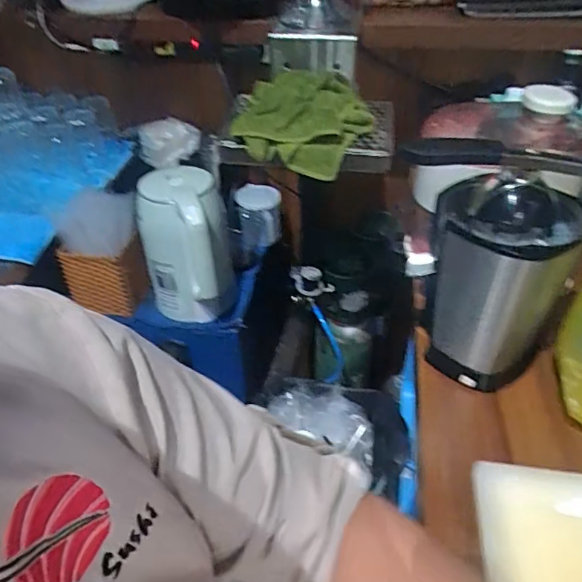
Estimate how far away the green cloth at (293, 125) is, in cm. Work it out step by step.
Edges: (255, 83), (352, 143)
Physical span ≈ 15.6 cm
Span in pixels = sqrt((352 - 255)^2 + (143 - 83)^2) = 114 px
Focal length ≈ 490 px
Distance from the camera = focal length * physical span / span in pixels = 490 * 15.6 / 114 = 67.1 cm
